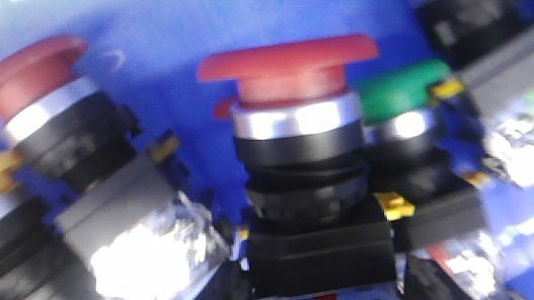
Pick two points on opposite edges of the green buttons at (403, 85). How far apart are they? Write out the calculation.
True span ≈ 1.2 cm
Edge pixels: (398, 71), (412, 110)
Span in pixels = √((412 − 398)² + (110 − 71)²) = 41 px
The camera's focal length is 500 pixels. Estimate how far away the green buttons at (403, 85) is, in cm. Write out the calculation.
Depth = focal length × true span / span in pixels = 500 × 1.2 / 41 = 14.6 cm
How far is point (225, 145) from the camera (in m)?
0.163
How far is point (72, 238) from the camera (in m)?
0.138
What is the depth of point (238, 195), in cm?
16.6
